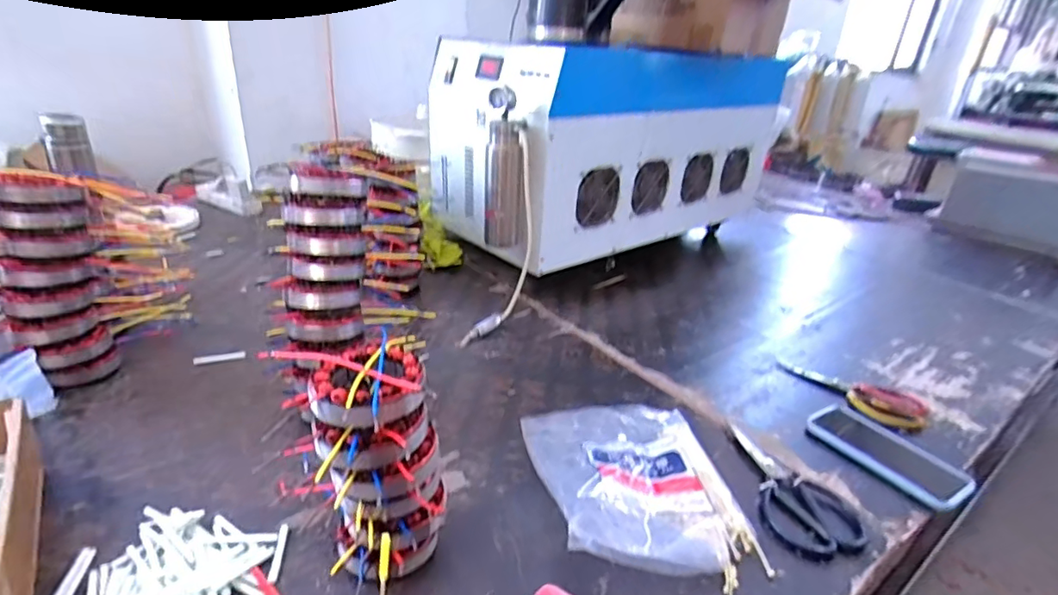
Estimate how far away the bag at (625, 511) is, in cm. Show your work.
Edges: (520, 421), (753, 533)
Actual size ≈ 27.8 cm
Size in the image = √((753 − 520)² + (533 − 421)²) = 259 px
Focal length ≈ 550 px
Distance = focal length × actual size ÷ size in the image = 550 × 27.8 ÷ 259 = 59.0 cm
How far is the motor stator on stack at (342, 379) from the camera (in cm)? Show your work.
Edges: (309, 411), (423, 366)
Actual size ≈ 9.6 cm
Size in the image = √((423 − 309)² + (411 − 366)²) = 123 px
Distance = focal length × actual size ÷ size in the image = 550 × 9.6 ÷ 123 = 42.9 cm
